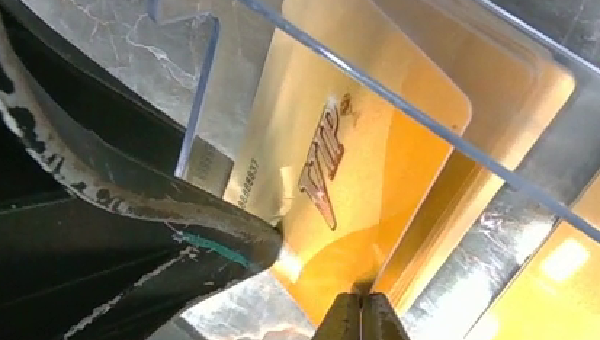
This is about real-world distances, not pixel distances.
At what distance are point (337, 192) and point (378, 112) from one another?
0.076ft

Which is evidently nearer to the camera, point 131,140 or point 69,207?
point 69,207

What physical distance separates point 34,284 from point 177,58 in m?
0.091

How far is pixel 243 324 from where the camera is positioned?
231mm

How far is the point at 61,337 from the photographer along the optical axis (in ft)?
0.403

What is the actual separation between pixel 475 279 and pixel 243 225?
66 millimetres

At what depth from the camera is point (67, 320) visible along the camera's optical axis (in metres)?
0.123

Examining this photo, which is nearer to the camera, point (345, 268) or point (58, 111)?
point (58, 111)

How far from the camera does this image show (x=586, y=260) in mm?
145

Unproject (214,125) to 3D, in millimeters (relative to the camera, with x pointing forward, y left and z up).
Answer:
(167, 21, 11)

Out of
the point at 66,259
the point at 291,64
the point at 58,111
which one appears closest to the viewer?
the point at 58,111

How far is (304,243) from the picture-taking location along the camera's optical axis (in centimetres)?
15.9

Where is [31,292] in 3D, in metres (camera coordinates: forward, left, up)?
(0.121, 0.050, -0.023)

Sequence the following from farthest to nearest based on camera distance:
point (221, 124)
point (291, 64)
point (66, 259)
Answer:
point (221, 124) → point (291, 64) → point (66, 259)

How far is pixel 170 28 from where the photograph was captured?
0.188m

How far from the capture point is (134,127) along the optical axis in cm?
15.4

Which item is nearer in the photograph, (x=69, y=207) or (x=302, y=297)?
(x=69, y=207)

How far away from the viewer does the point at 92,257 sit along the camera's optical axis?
0.408 ft

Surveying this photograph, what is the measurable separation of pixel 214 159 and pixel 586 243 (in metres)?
0.096

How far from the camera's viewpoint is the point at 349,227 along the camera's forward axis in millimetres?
148

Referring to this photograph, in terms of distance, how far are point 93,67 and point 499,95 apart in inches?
3.45

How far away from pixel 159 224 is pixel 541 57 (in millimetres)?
89

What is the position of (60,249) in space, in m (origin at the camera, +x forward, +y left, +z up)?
(0.118, 0.043, -0.015)
